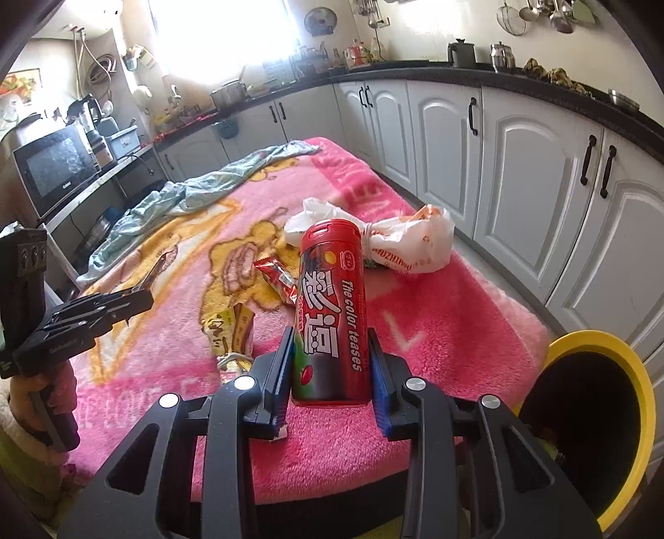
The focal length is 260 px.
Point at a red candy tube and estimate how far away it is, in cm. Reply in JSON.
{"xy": [330, 365], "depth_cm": 9.2}
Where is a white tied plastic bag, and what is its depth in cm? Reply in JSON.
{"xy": [416, 244], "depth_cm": 20.9}
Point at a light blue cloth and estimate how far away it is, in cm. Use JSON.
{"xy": [176, 199], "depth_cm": 56.2}
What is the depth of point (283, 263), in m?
0.306
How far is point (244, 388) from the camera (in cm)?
7.5
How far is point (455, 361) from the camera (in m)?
0.174
